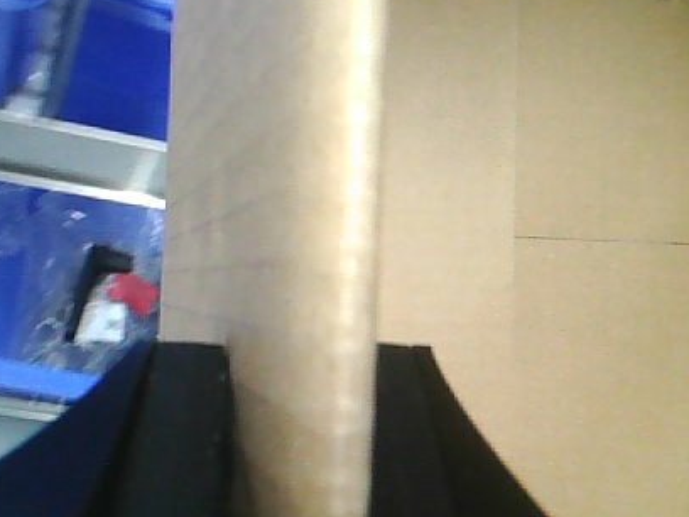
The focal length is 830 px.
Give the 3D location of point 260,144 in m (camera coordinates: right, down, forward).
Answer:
(-0.010, -0.014, 0.100)

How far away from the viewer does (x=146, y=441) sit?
0.298ft

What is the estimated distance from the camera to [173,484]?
0.277 ft

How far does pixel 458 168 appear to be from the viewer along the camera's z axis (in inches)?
13.16

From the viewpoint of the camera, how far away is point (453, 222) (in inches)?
13.13

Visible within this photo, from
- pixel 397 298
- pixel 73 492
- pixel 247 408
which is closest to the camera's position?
pixel 73 492

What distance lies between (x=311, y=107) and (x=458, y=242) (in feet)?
0.824

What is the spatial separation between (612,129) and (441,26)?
3.46 inches

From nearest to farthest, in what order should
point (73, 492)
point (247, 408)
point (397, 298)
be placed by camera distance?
point (73, 492) → point (247, 408) → point (397, 298)

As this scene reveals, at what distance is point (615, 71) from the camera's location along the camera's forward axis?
0.365m

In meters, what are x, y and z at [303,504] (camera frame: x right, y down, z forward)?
(-0.004, 0.025, 0.086)

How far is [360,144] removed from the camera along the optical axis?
0.085 m

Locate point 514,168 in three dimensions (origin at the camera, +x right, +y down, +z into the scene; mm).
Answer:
(68, -37, 345)

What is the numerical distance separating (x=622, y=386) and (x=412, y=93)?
147 millimetres

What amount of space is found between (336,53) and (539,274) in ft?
0.907

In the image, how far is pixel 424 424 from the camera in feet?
0.312

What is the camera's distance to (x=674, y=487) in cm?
36.5

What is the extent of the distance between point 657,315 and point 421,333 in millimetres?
109

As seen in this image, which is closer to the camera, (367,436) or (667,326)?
(367,436)

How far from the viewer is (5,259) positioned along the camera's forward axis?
1053mm

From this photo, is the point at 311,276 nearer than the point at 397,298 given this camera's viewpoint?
Yes

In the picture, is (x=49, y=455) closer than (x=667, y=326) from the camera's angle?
Yes
